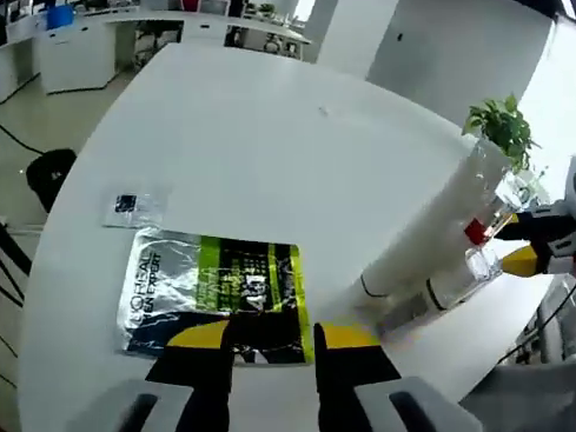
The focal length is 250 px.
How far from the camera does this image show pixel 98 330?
0.449ft

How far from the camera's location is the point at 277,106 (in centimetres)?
48.4

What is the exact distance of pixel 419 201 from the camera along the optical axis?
0.406 meters

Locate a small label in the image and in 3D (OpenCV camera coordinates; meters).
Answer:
(132,203), at (-0.163, -0.013, 0.225)

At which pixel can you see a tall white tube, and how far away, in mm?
(417, 241), 153 mm

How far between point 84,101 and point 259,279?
245.3 cm

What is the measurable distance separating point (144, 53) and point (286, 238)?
362.4 cm

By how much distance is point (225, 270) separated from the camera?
0.211 m

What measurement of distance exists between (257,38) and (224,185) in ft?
15.618

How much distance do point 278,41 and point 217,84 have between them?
4.420 meters

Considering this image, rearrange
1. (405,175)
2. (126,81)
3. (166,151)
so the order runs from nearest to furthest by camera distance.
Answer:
(166,151) → (405,175) → (126,81)

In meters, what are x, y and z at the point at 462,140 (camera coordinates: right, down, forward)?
(0.916, -0.378, 1.016)

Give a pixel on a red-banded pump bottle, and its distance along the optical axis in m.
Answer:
(478, 227), 0.152 m

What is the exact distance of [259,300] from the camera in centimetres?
20.1

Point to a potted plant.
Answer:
[503,131]

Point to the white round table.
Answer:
(269, 146)

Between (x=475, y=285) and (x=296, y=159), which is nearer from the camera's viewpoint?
(x=475, y=285)

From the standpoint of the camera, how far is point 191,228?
0.756ft

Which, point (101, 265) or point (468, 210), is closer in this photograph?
point (468, 210)

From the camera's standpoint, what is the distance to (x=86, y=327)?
0.436 feet

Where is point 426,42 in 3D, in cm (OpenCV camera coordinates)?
(172.0, -203.1, 208.6)

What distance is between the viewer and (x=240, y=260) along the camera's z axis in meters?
0.222
